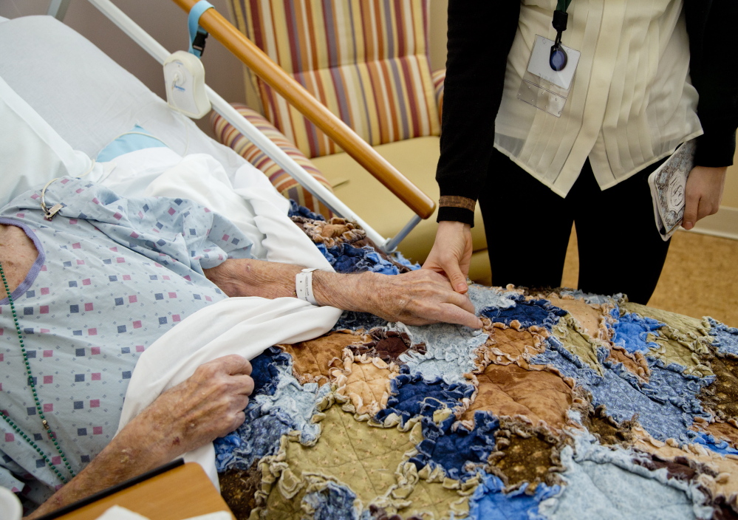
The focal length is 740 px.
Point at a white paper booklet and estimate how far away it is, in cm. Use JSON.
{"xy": [671, 189], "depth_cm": 117.1}
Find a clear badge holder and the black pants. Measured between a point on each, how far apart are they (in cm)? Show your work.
Clear badge holder: at (547, 78), depth ≈ 116.6 cm
Black pants: at (549, 231), depth ≈ 132.9 cm
Gap in the image plane ≈ 23.7 cm
Depth gap = 132.9 - 116.6 = 16.3 cm
Total distance = sqrt(gap in the image plane^2 + depth gap^2) = sqrt(23.7^2 + 16.3^2) = 28.8 cm
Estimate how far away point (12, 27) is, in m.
1.599
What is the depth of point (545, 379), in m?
1.085
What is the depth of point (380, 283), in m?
1.232
